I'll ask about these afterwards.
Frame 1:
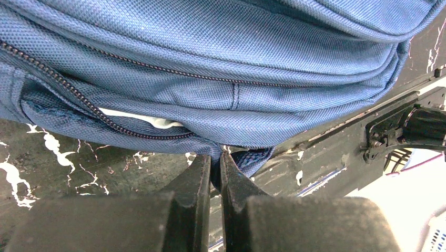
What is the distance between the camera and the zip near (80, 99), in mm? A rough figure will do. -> 113 mm
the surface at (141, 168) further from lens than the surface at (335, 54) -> yes
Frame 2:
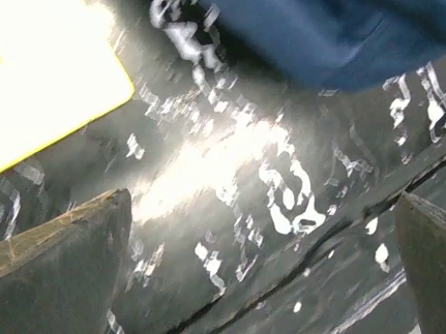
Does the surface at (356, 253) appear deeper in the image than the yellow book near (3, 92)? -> yes
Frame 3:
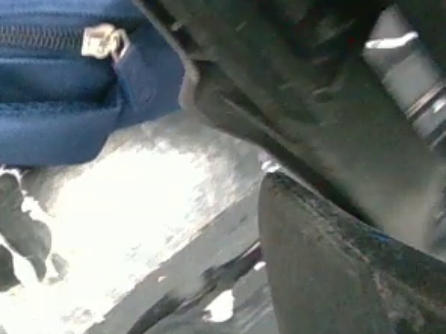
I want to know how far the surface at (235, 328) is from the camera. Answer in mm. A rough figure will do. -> 303 mm
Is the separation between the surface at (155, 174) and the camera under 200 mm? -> no
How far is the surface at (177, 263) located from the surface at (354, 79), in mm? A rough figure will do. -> 194 mm
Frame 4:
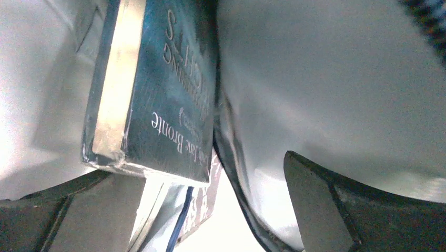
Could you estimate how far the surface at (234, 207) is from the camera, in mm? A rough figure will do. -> 597 mm
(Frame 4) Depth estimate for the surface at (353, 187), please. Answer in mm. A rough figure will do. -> 85 mm
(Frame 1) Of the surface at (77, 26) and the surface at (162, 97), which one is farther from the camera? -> the surface at (162, 97)
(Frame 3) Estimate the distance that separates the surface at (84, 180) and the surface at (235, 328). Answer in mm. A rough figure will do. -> 96 mm
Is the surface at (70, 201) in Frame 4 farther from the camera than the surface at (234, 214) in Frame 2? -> no
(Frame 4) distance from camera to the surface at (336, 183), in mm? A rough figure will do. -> 88 mm
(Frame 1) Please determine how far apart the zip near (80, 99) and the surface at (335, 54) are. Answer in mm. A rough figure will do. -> 143 mm
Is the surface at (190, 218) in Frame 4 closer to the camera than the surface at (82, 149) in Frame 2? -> no
